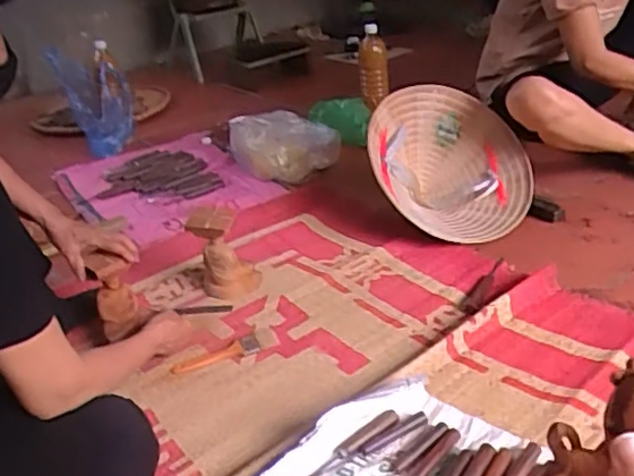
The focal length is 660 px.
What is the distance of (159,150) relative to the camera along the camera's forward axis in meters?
1.803

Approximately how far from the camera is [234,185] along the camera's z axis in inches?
64.45

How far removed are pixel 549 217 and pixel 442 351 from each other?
538 mm

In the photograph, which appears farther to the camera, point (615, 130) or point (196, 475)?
point (615, 130)

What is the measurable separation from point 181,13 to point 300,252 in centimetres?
128.5

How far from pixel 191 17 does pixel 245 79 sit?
1.050 feet

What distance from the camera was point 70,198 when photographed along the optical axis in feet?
5.568

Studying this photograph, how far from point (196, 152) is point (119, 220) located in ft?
1.097

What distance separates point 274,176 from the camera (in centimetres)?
164.2

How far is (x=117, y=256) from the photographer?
1.085 meters

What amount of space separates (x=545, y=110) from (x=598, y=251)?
0.988ft

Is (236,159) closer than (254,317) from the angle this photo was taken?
No

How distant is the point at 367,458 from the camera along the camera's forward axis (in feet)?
2.927

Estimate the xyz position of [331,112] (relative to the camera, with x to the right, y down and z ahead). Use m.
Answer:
(0.039, -0.345, 1.815)

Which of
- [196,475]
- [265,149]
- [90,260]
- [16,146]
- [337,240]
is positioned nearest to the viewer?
[196,475]

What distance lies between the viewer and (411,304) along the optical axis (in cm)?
120.9

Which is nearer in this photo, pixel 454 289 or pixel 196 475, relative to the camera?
pixel 196 475

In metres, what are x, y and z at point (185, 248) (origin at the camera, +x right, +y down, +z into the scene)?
(-0.271, 0.022, 1.351)

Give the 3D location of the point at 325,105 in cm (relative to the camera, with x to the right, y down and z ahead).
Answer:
(2.4, -36.8, 183.6)

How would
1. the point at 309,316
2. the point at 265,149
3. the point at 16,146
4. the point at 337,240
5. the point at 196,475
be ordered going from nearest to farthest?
the point at 196,475 < the point at 309,316 < the point at 337,240 < the point at 265,149 < the point at 16,146

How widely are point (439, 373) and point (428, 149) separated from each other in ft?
2.128

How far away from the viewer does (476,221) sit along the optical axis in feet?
4.958

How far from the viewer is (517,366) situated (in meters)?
1.060
